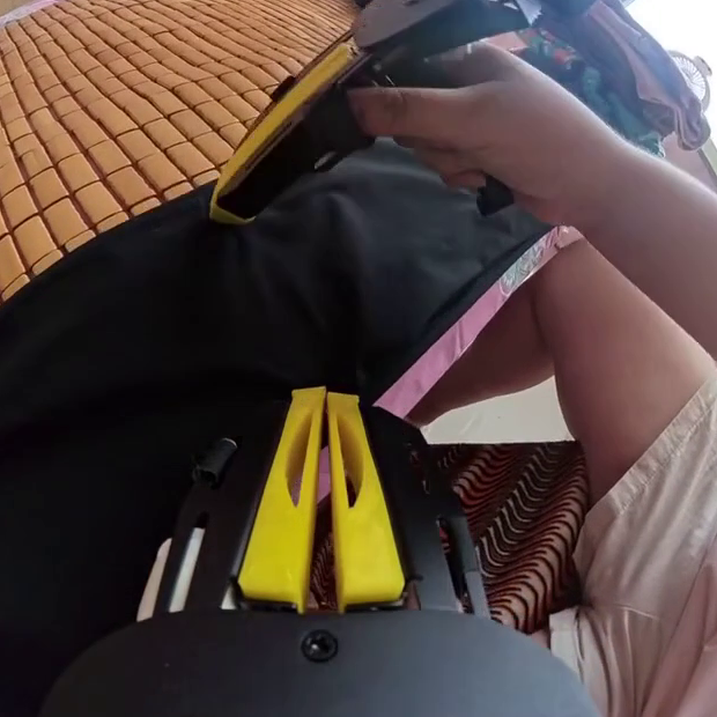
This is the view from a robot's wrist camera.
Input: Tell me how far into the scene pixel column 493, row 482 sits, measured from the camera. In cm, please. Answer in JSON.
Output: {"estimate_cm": 41.1}
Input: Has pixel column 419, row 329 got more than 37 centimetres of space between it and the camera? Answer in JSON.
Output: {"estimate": false}
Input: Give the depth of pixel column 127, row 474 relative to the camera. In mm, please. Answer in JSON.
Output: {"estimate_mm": 139}
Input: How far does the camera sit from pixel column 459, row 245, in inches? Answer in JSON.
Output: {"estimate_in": 11.5}
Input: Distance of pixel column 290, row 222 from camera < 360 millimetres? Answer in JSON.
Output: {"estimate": true}
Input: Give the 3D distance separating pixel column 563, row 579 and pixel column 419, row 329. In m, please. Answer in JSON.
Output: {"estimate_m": 0.305}
